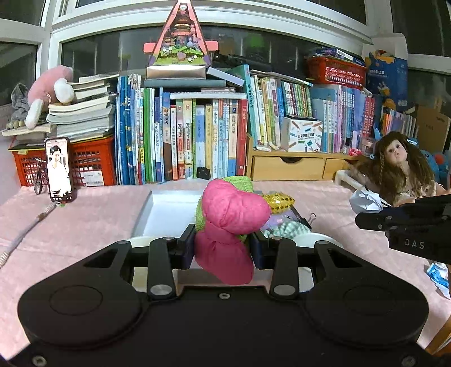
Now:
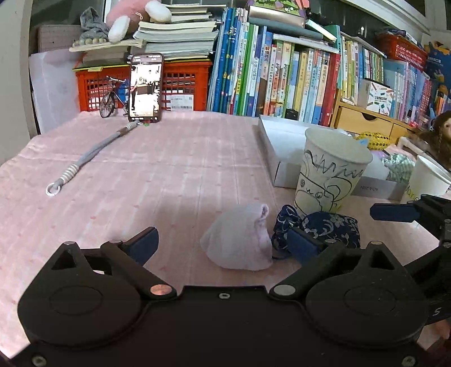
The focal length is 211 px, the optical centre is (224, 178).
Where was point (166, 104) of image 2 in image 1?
[82, 180]
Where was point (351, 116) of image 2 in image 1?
[268, 163]
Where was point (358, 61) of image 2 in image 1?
[277, 99]
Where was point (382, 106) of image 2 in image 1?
[310, 143]
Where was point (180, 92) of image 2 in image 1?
[90, 168]
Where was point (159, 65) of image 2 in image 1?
[65, 149]
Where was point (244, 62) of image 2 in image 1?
[144, 130]
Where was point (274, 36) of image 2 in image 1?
[171, 96]
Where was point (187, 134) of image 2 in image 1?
[86, 218]
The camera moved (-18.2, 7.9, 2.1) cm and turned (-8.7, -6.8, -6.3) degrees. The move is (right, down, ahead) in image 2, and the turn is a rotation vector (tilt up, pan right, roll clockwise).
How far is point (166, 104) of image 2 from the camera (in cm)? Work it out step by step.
In image 1: (82, 180)
Lens distortion: too large to triangulate
Estimated depth ~ 50.5 cm
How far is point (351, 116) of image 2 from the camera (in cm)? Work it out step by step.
In image 1: (268, 163)
Lens distortion: too large to triangulate
Estimated depth ~ 53.0 cm
